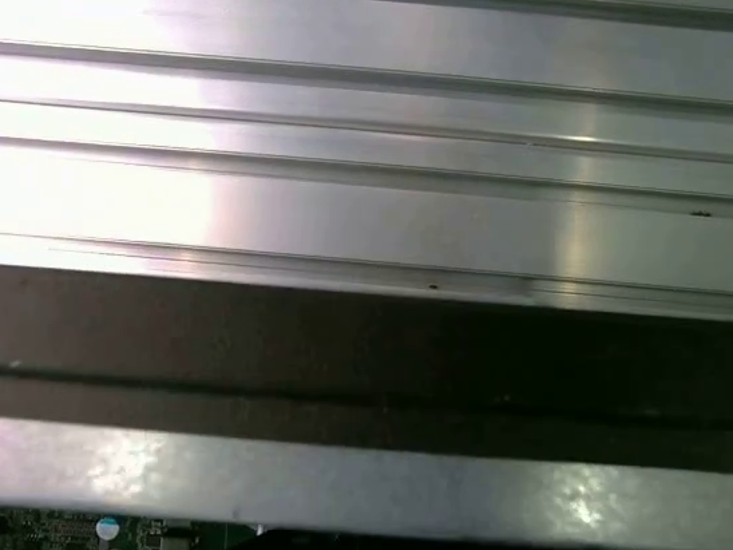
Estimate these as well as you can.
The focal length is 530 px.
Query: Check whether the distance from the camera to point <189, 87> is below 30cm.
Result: yes
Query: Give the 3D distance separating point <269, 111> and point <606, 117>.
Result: Roughly 13.8cm.
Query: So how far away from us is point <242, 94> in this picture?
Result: Roughly 21.9cm.
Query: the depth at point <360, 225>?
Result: Maybe 21.6cm.
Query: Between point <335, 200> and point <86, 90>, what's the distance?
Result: Around 11.3cm, point to point.
